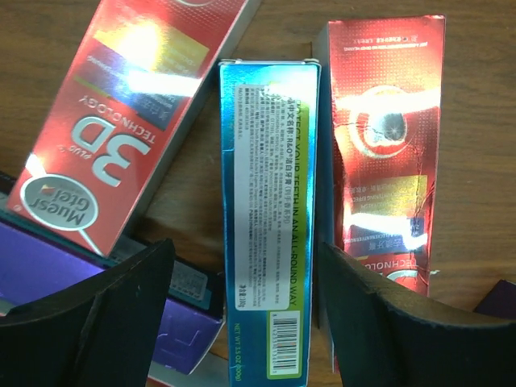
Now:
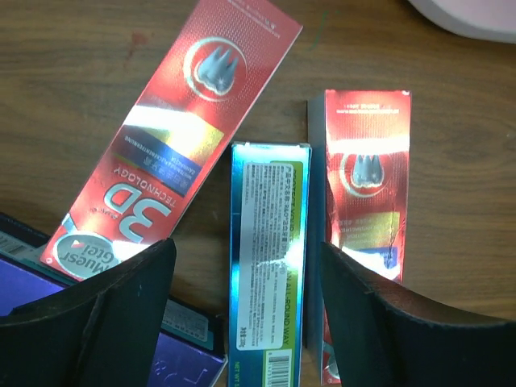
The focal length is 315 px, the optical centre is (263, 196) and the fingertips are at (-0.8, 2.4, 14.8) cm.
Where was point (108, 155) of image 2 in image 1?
[71, 80]
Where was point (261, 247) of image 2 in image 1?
[260, 191]
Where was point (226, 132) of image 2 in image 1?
[211, 47]
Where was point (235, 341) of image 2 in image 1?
[234, 300]
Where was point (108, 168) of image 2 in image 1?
[73, 96]
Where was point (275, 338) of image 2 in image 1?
[280, 297]
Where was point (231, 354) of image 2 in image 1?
[230, 314]
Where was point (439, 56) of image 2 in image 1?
out of view
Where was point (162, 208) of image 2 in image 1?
[140, 145]
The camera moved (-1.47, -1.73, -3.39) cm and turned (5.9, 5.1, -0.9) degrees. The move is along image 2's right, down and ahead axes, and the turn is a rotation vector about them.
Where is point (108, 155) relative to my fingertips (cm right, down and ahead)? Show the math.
Same point in image 1: (71, 80)
Lens distortion: small
Without the rotation = (71, 80) rotated by (-5.9, -5.1, 0.9) degrees = (39, 107)
Parallax in x = 39 - 108 = -69 px
Pixels from centre = 39 - 263 = -224 px
Depth = (focal length * move right - pixels from centre * move ahead) / parallax = (315 * (-1.47) - (-224) * (-3.39)) / (-69) = (-463.05 - 759.36) / (-69) = -1222.41 / (-69) = 17.7 cm
Right of the camera = (x - centre x) * depth / focal length = (108 - 263) * 17.7 / 315 = -8.7 cm
Down from the camera = (y - centre y) * depth / focal length = (155 - 196) * 17.7 / 315 = -2.3 cm
From the fingertips = (right, down, depth) - fingertips = (-8.7, -2.3, 17.7) - (-0.8, 2.4, 14.8) = (-7.9, -4.7, 2.9) cm
Between the fingers? no
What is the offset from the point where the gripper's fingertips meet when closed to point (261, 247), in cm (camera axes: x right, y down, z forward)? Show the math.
Same point in image 1: (260, 191)
Lens distortion: small
Without the rotation = (260, 191) rotated by (-5.9, -5.1, 0.9) degrees = (232, 223)
Parallax in x = 232 - 261 = -29 px
Pixels from centre = 232 - 263 = -31 px
Depth = (focal length * move right - pixels from centre * move ahead) / parallax = (315 * (-1.47) - (-31) * (-3.39)) / (-29) = (-463.05 - 105.09) / (-29) = -568.14 / (-29) = 19.6 cm
Right of the camera = (x - centre x) * depth / focal length = (261 - 263) * 19.6 / 315 = -0.1 cm
Down from the camera = (y - centre y) * depth / focal length = (247 - 196) * 19.6 / 315 = 3.2 cm
From the fingertips = (right, down, depth) - fingertips = (-0.1, 3.2, 19.6) - (-0.8, 2.4, 14.8) = (0.7, 0.8, 4.8) cm
Between the fingers? no
